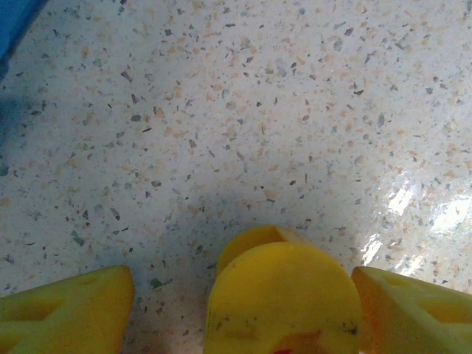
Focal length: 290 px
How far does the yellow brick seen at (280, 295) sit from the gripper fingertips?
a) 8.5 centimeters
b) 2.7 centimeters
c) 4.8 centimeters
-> b
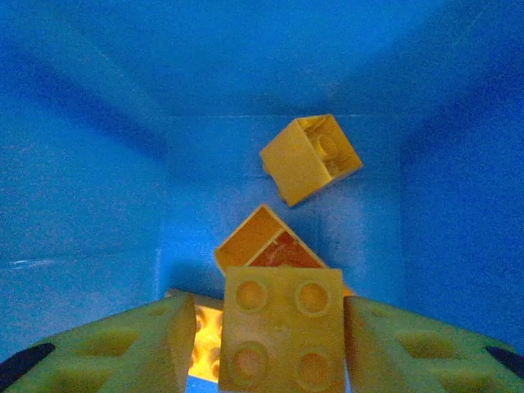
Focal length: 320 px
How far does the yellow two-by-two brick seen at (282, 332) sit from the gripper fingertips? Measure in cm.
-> 1.2 centimeters
